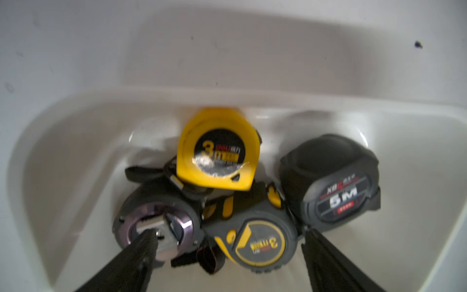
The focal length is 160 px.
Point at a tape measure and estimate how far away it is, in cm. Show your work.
Location: (218, 154)
Edges: (178, 144), (259, 151)
Apparent size = sqrt((259 - 178)^2 + (151 - 144)^2) = 81 px
Real size: about 5.3 cm
Distance = focal length * real size / apparent size = 160 * 5.3 / 81 = 10.5 cm
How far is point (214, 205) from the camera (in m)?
0.130
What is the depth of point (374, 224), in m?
0.152
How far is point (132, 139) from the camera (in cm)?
12.3
